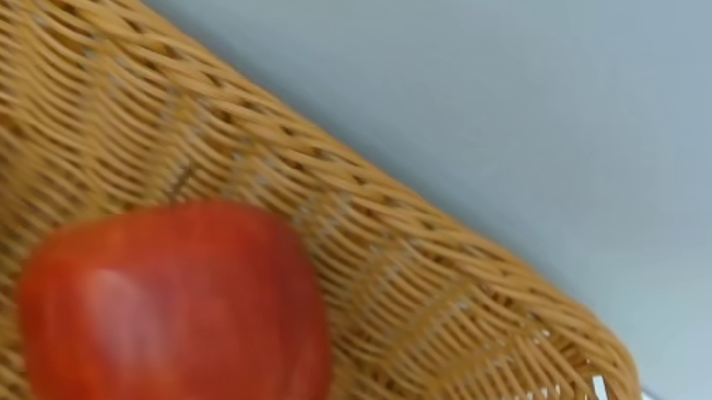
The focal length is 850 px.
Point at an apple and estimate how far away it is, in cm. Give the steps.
Pixel: (176, 342)
Edge pixels: (31, 383), (326, 315)
Apparent span = √((326 − 31)² + (383 − 315)²) = 303 px
Actual span ≈ 7.4 cm
Depth = focal length × actual span ÷ apparent span = 850 × 7.4 ÷ 303 = 20.8 cm
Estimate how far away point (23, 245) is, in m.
0.266
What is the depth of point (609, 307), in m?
0.277
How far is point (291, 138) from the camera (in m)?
0.235
